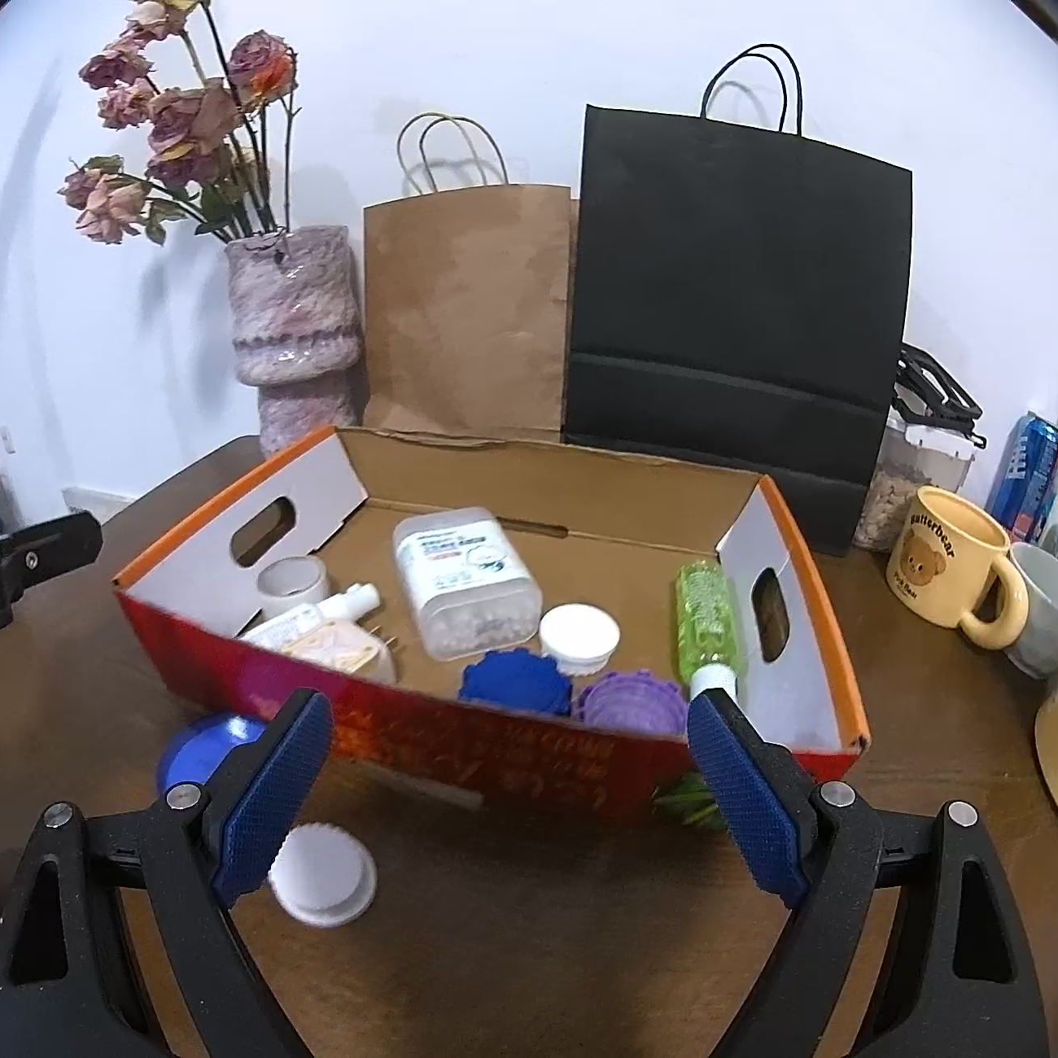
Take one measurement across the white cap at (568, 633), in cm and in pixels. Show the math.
Actual size ≈ 4.1 cm
Edges: (542, 619), (611, 658)
Size in pixels = √((611 − 542)² + (658 − 619)²) = 79 px
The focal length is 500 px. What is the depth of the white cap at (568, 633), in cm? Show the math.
Distance = focal length × actual size / size in pixels = 500 × 4.1 / 79 = 25.9 cm
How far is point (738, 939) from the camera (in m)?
0.128
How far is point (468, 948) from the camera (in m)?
0.133
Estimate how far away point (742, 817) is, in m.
0.076
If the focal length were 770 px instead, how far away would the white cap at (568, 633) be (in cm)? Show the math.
Distance = focal length × actual size / size in pixels = 770 × 4.1 / 79 = 40.0 cm
